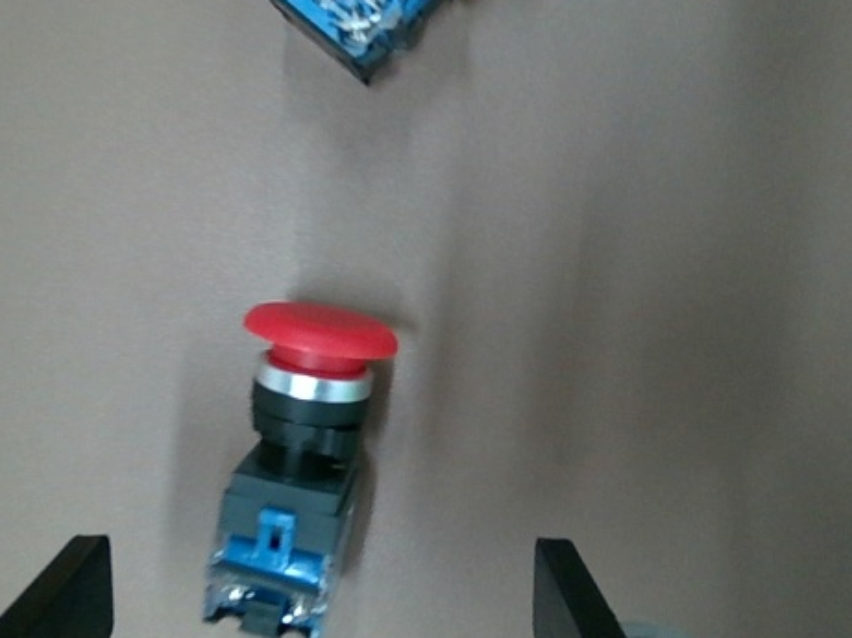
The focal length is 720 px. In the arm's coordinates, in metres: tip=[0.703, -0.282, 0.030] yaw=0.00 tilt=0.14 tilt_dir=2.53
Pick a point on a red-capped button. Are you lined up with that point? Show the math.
Red-capped button: at (307, 452)
Going straight down, the gripper lands at: (327, 548)
Error right in the picture ≈ -0.005 m
Error up in the picture ≈ 0.023 m
Picture right, in the arm's axes = (cos(yaw), sin(yaw)) = (cos(0.00), sin(0.00)) = (1.000, 0.000)
Picture up, in the arm's axes = (-sin(yaw), cos(yaw)) = (0.000, 1.000)
Move = error right × picture right + error up × picture up = -0.005 × (1.000, 0.000) + 0.023 × (0.000, 1.000) = (-0.005, 0.023) m
Target = tip + move = (0.703, -0.282) + (-0.005, 0.023) = (0.698, -0.259) m
Distance to move = √((-0.005)² + 0.023²) = 0.024 m
Lined up (within 0.02 m)? 0.024 ≥ 0.02, so no
